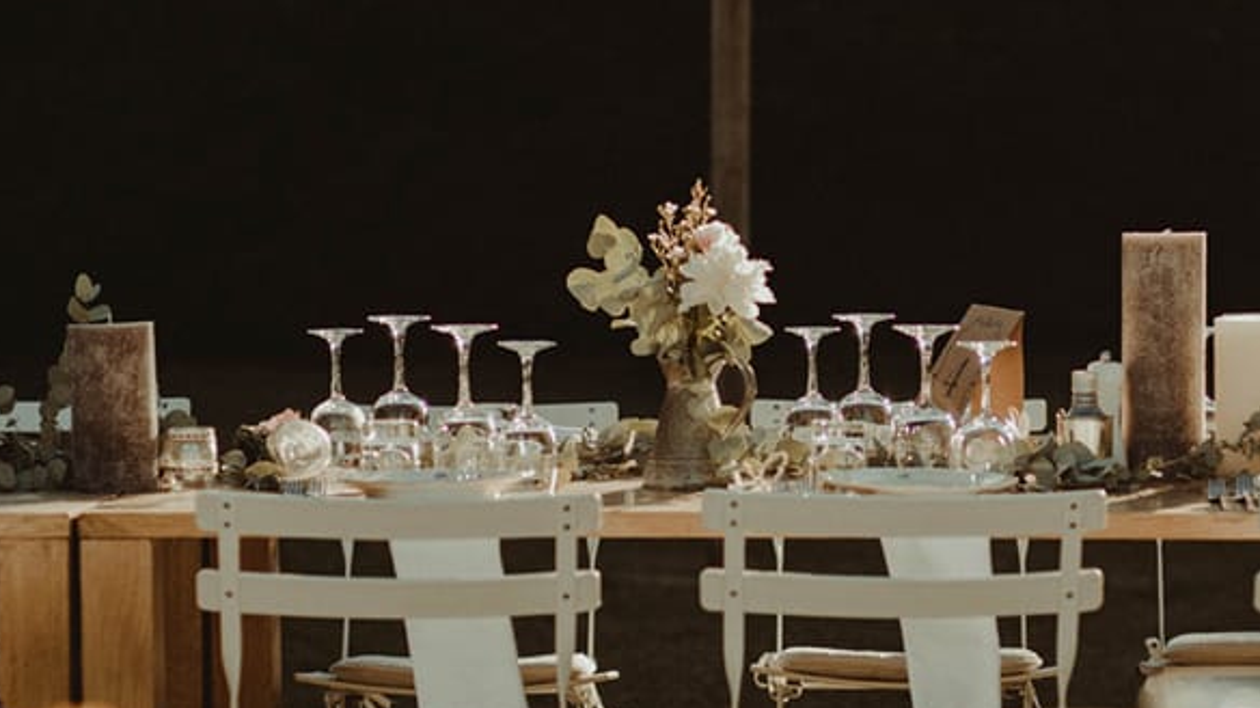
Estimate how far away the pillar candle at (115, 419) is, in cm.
532.4
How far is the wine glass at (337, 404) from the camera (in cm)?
545.3
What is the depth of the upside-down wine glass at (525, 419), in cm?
543.8
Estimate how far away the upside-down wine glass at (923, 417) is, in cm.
539.1
